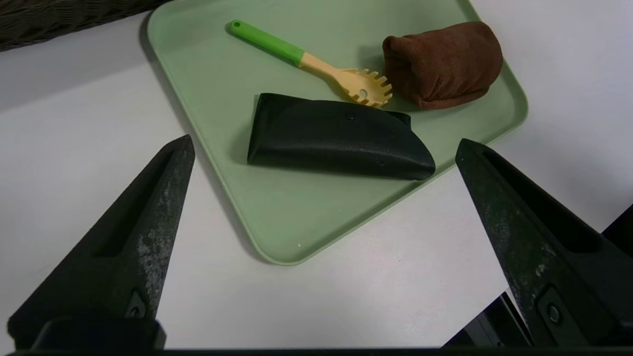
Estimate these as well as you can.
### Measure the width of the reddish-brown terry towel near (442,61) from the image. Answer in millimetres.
81 mm wide.

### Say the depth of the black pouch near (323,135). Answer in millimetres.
Looks like 311 mm.

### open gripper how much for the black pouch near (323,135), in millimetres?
Maybe 67 mm.

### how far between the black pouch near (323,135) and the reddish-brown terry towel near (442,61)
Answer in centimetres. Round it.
Around 14 cm.

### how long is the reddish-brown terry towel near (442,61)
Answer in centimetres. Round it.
It comes to about 13 cm.

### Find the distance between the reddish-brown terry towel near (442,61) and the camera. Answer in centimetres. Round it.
It's about 34 cm away.

